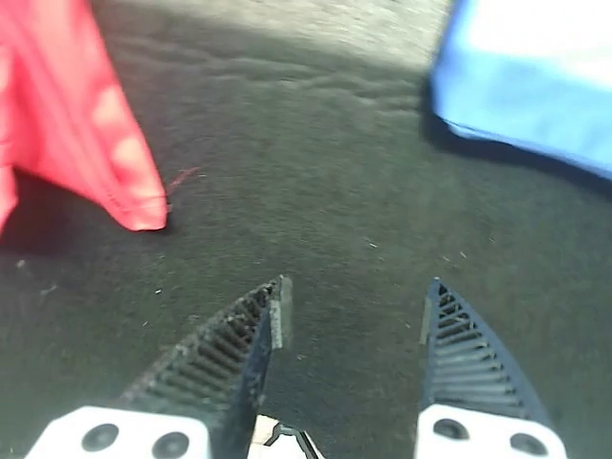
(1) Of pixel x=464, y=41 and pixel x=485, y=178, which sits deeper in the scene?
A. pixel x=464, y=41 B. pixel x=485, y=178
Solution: B
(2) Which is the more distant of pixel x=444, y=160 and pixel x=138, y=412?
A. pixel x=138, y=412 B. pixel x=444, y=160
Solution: B
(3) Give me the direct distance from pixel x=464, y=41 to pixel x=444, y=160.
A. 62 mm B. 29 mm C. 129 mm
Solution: A
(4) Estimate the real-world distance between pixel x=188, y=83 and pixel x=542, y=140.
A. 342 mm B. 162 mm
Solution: B
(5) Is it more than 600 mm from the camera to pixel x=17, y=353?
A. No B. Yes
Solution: A
